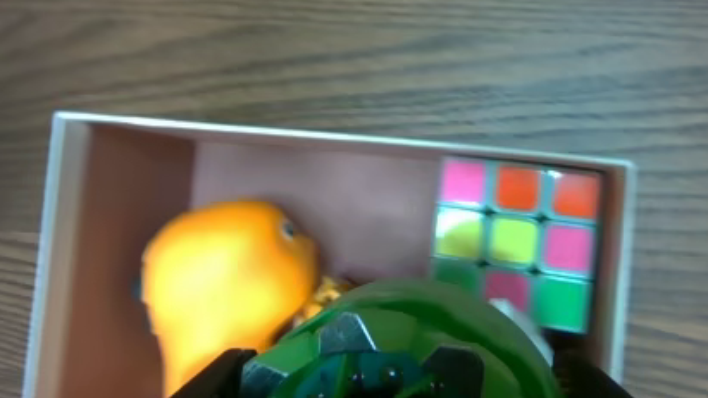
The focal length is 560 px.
Q: Compute the depth of the dark green faceted toy in camera coordinates. Measure in mm.
A: 79
Q: need width of the coloured cube
Measure in mm.
A: 16
Q: Depth of the coloured cube from the viewer, in mm?
A: 196
